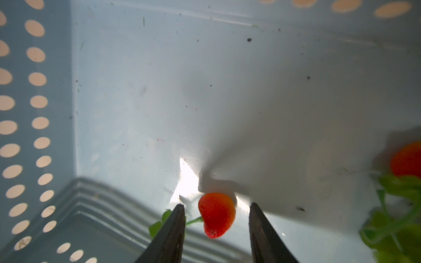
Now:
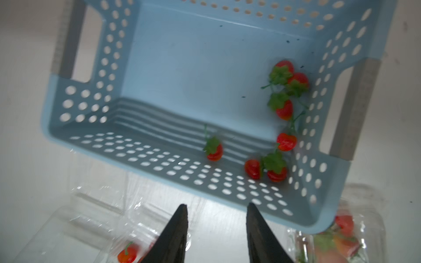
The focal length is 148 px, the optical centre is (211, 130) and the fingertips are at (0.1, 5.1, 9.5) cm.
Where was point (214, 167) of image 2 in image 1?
out of view
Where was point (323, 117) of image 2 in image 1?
out of view
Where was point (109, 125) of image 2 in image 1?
[66, 225]
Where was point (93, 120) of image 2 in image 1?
[27, 241]
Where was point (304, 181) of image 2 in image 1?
out of view
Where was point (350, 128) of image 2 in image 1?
out of view
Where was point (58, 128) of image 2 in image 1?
out of view
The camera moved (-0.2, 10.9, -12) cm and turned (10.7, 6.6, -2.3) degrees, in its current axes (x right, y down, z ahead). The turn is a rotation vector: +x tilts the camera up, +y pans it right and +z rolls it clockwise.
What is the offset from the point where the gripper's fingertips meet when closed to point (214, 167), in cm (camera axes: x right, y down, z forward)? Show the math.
Same point in image 1: out of view, so can't triangulate
Depth by eye ≈ 19.6 cm
Right of the camera ≈ 0.5 cm
Down from the camera ≈ 4.6 cm
Offset = (right, down, depth) - fingertips = (0.5, 4.6, 19.6) - (0.1, 5.1, 9.5) = (0.4, -0.5, 10.1) cm
Between the fingers? no
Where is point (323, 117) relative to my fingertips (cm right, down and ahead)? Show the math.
Same point in image 1: out of view, so can't triangulate
Depth by eye ≈ 15.7 cm
Right of the camera = (x - centre x) × depth / focal length = (323 - 211) × 15.7 / 148 = 11.9 cm
Down from the camera = (y - centre y) × depth / focal length = (117 - 130) × 15.7 / 148 = -1.4 cm
Offset = (right, down, depth) - fingertips = (11.9, -1.4, 15.7) - (0.1, 5.1, 9.5) = (11.8, -6.5, 6.2) cm
Between the fingers? no
